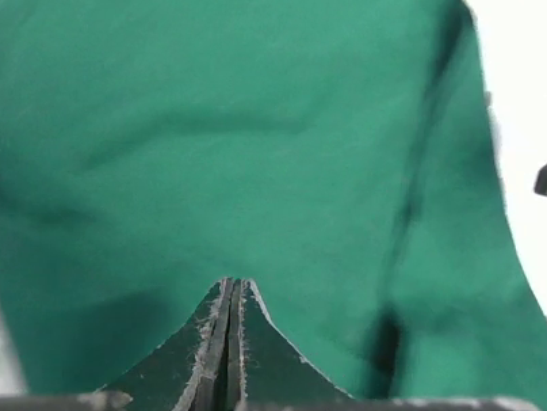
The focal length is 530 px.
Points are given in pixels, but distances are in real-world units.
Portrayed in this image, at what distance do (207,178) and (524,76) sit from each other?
310mm

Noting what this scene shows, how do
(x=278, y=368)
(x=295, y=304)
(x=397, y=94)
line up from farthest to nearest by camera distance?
1. (x=397, y=94)
2. (x=295, y=304)
3. (x=278, y=368)

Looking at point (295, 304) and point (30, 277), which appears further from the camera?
point (295, 304)

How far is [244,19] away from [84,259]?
0.11 metres

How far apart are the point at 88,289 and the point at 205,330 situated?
7.1 cm

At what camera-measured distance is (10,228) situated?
0.467 ft

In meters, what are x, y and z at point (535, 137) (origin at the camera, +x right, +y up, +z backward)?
(0.201, 0.052, -0.405)

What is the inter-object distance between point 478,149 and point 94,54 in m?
0.24

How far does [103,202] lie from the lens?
0.528ft

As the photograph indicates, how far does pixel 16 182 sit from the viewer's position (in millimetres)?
143

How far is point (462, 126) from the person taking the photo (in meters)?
0.31

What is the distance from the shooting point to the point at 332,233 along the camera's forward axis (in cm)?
23.5

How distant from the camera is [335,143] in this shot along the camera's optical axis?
0.24m

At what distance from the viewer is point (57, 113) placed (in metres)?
0.15

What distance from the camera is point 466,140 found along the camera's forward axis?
31.4cm

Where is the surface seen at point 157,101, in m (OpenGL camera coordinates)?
(-0.039, 0.035, -0.175)

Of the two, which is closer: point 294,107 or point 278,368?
point 278,368

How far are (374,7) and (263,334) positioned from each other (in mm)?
212

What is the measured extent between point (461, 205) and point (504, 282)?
0.05m

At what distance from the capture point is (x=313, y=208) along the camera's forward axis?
0.748ft

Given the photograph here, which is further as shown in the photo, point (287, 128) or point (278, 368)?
point (287, 128)

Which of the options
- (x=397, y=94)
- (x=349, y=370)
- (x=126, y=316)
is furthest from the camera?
(x=397, y=94)

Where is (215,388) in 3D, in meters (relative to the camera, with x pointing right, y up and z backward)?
(-0.009, -0.027, -0.078)
